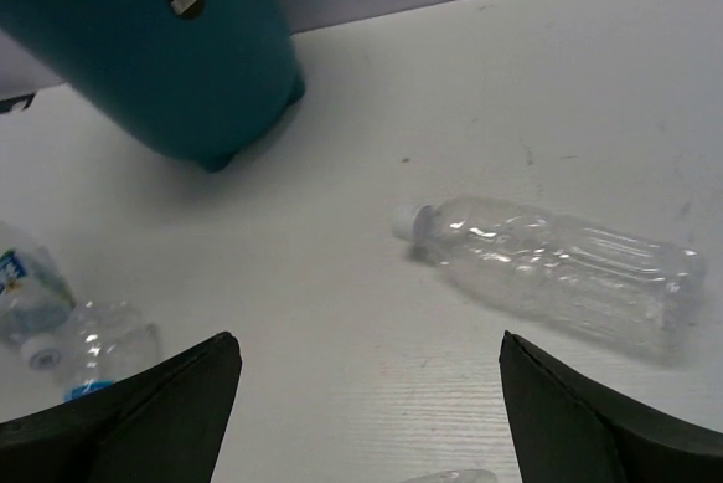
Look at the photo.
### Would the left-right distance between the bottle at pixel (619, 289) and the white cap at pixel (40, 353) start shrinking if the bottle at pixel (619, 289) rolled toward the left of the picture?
Yes.

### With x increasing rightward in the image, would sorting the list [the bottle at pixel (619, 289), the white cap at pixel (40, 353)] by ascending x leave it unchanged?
No.

